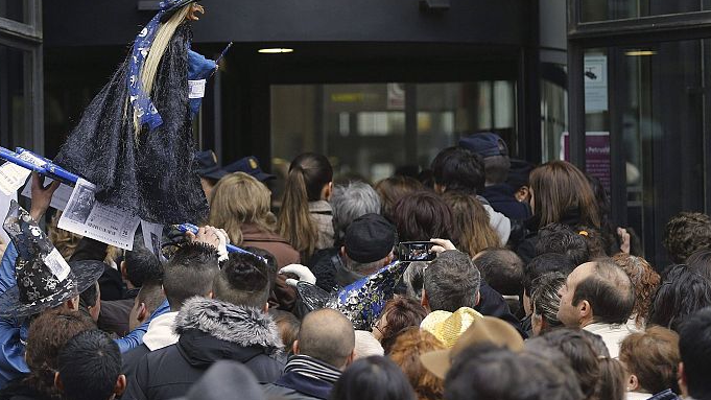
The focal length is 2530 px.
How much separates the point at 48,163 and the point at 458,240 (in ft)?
12.8

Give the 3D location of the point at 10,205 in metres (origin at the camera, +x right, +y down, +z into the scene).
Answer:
(-1.47, 0.02, 10.82)

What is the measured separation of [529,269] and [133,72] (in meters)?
2.29

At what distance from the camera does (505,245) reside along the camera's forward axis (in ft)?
51.5

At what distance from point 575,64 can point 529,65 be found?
3.00 meters

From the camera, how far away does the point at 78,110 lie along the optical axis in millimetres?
24935

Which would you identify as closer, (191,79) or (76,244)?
(191,79)

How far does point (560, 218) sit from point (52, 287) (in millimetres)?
5253

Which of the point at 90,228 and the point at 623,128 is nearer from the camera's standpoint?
the point at 90,228

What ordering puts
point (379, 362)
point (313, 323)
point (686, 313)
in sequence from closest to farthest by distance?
point (379, 362) → point (313, 323) → point (686, 313)

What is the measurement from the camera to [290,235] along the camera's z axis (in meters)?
16.2

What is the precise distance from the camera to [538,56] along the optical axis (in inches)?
904

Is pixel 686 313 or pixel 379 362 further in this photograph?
pixel 686 313

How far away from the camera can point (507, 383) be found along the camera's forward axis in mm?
6091

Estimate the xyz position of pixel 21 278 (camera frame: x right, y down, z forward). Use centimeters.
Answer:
(-141, 33, 1072)

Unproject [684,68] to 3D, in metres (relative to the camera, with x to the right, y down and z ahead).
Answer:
(2.47, -0.99, 19.06)

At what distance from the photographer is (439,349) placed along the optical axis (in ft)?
27.9

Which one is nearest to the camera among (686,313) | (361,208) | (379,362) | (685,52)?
(379,362)

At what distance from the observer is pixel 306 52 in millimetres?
24319

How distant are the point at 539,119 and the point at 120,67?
1221 centimetres

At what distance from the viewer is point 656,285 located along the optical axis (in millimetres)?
12020

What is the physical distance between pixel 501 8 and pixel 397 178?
4.21 metres

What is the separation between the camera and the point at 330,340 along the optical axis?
8956 mm
